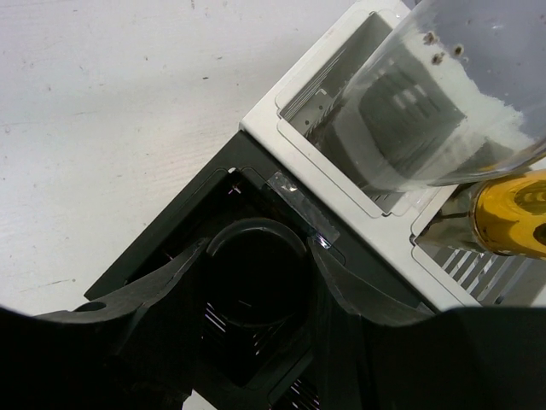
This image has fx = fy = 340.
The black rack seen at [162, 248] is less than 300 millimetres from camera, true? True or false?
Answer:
True
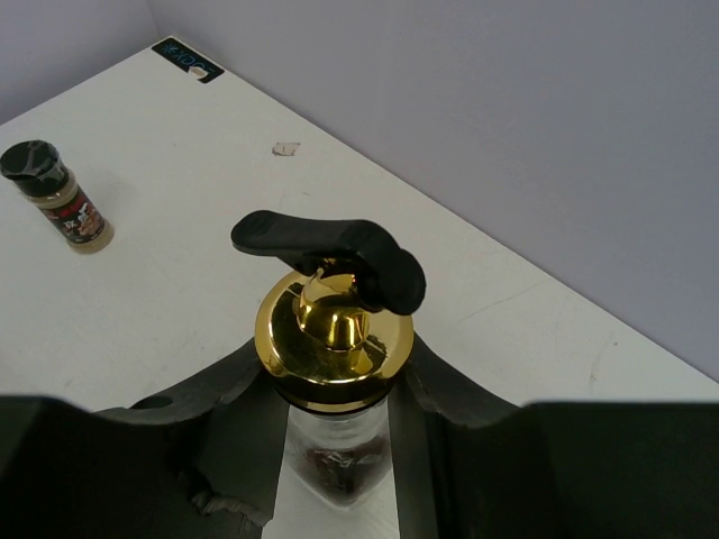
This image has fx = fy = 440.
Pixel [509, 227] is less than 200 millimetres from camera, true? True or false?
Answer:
False
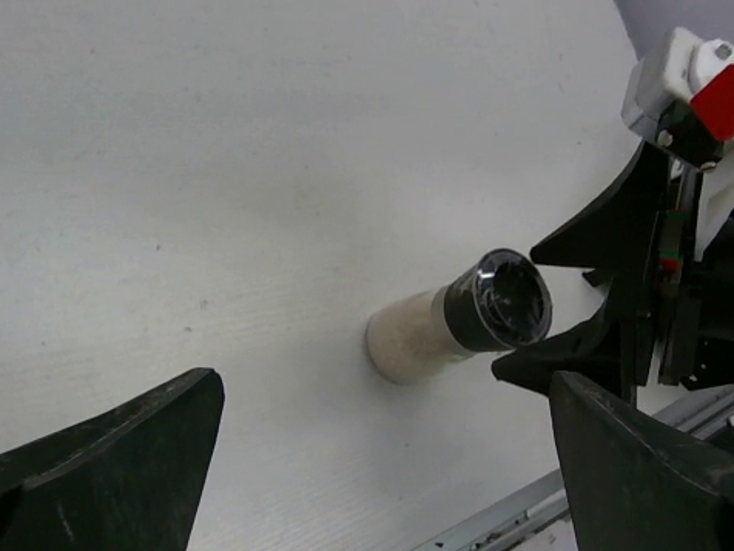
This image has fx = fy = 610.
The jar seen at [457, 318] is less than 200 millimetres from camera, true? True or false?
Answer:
False
